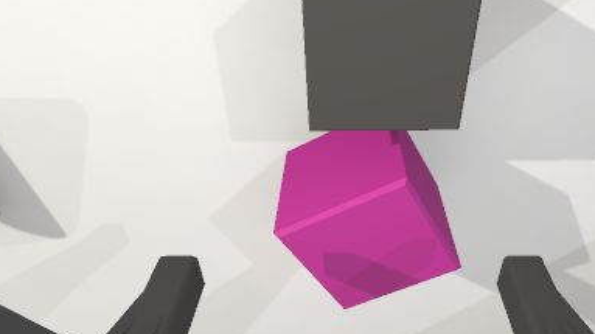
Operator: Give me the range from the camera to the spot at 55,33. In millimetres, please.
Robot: 132 mm
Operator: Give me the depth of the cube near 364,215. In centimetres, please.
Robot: 11.3 cm
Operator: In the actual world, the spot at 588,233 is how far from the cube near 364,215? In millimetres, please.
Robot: 116 mm
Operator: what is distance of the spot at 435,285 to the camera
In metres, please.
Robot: 0.191 m
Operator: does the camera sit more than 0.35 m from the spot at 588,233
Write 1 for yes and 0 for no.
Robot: 0
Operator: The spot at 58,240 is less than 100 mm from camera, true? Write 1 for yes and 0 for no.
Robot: 0
